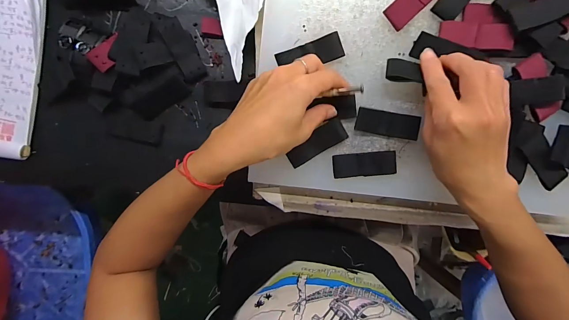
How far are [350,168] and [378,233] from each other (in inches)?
7.10

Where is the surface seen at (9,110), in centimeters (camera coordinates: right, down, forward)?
(-33.0, -5.9, 35.4)

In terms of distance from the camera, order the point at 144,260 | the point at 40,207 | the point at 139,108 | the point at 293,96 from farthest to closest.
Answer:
the point at 40,207 > the point at 139,108 > the point at 144,260 > the point at 293,96

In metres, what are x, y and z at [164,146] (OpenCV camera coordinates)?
(-0.149, -0.017, 0.366)

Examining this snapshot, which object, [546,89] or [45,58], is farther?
[45,58]

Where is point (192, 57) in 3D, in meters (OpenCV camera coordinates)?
(-0.106, -0.118, 0.340)

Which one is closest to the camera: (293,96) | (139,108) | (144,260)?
(293,96)

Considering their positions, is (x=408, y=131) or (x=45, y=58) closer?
(x=408, y=131)

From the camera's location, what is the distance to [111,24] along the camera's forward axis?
13.58 inches

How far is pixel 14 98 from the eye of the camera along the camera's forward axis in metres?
0.353

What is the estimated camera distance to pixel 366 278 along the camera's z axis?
341 mm

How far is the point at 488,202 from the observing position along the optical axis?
0.858ft

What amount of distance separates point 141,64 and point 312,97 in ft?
0.673

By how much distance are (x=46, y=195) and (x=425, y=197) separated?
755mm

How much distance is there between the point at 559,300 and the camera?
276mm

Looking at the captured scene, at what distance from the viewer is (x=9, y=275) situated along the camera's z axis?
0.668 meters

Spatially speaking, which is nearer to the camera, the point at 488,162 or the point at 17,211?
the point at 488,162

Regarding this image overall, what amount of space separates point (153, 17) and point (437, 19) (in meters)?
0.306

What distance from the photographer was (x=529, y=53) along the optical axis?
0.952 ft

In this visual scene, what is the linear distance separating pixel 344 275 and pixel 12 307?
81.0 cm

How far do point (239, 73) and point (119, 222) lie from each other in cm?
19.9

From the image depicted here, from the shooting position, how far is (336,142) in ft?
1.024

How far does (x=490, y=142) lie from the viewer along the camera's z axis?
0.244 m
